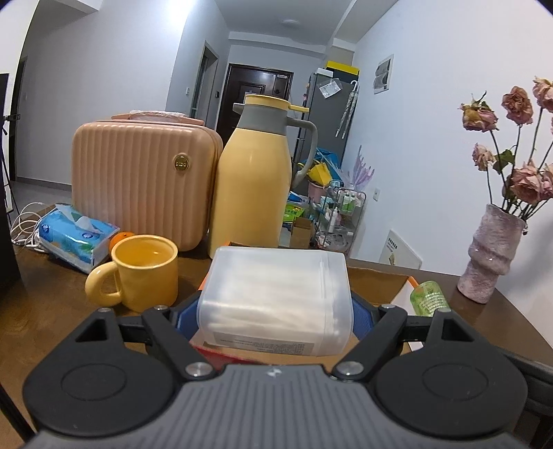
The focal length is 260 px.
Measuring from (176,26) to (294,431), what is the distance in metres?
3.00

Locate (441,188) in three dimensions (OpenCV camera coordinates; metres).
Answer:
(0.795, -0.205, 1.044)

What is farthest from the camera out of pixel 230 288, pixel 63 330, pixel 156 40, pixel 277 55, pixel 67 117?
pixel 277 55

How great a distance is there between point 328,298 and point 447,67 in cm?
150.9

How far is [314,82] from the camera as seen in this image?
2560mm

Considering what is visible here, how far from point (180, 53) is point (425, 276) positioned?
285.0 centimetres

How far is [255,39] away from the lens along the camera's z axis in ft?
11.46

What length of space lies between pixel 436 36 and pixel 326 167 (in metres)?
1.71

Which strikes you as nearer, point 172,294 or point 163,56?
point 172,294

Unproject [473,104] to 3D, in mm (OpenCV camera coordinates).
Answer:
(332, -211, 298)

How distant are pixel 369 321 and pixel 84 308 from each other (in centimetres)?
35.6

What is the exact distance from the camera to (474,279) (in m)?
0.49

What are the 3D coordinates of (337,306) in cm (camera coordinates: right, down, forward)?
(3.0, 3.7, 12.0)

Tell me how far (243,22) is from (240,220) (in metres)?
4.15

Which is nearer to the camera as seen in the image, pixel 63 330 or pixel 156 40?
pixel 63 330

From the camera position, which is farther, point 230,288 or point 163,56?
point 163,56

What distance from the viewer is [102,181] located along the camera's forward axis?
397 millimetres

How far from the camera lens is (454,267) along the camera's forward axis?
872mm

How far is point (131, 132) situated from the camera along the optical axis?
1.209 feet

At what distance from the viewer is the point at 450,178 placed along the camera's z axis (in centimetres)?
97.7

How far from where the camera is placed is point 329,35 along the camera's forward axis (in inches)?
118.07

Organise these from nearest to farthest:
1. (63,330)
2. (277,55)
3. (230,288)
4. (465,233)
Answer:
(230,288)
(63,330)
(465,233)
(277,55)

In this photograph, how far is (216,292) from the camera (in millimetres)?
123
